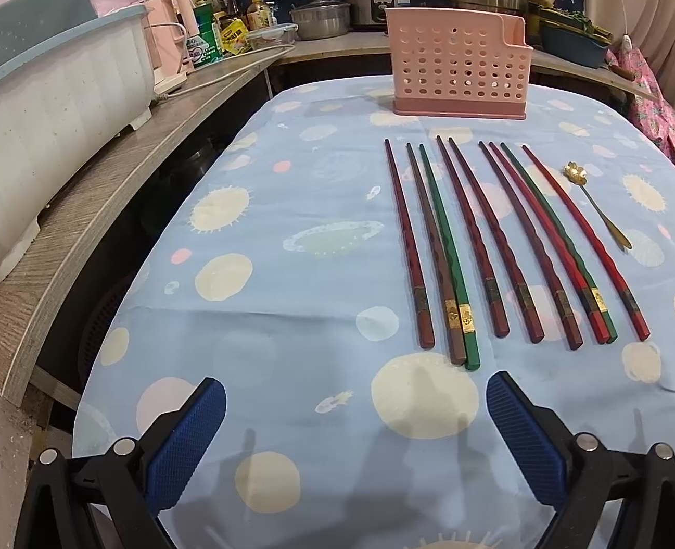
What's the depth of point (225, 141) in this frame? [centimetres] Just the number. 63.6
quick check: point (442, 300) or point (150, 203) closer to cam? point (442, 300)
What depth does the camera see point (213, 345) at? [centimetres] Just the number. 18.8
